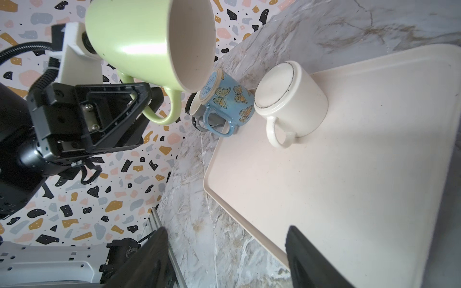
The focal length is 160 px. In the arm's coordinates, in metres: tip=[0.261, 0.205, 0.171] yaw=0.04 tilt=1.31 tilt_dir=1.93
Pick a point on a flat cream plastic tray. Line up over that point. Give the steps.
Flat cream plastic tray: at (349, 187)
Where the gripper would land: (338, 260)
Error right in the image ≈ 0.039 m
Error up in the image ≈ 0.063 m
Image right, in the arm's axes = (cos(yaw), sin(yaw)) = (cos(0.04), sin(0.04)) = (0.999, 0.040)
Image up, in the arm's axes = (-sin(yaw), cos(yaw)) = (-0.040, 0.999)
Move = error right × image right + error up × image up = 0.039 × (0.999, 0.040) + 0.063 × (-0.040, 0.999) = (0.036, 0.064) m
New position = tip + move = (0.261, 0.205) + (0.036, 0.064) = (0.297, 0.269) m
Distance to move = √(0.036² + 0.064²) = 0.073 m
Lined up already (within 0.02 m)? 0.073 ≥ 0.02, so no
